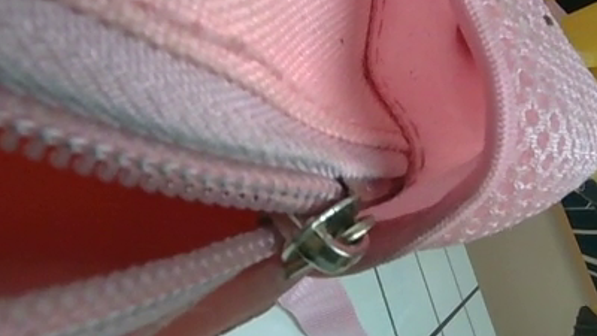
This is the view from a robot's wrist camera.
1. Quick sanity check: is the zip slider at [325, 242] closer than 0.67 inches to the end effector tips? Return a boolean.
False
